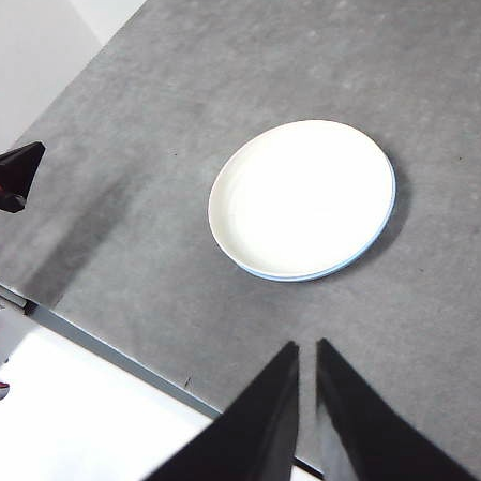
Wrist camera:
how wide the blue plate @ (322,272) is?
=> ~19.8 cm
Edge to edge, how wide is the white plate @ (300,195)?
=> ~19.7 cm
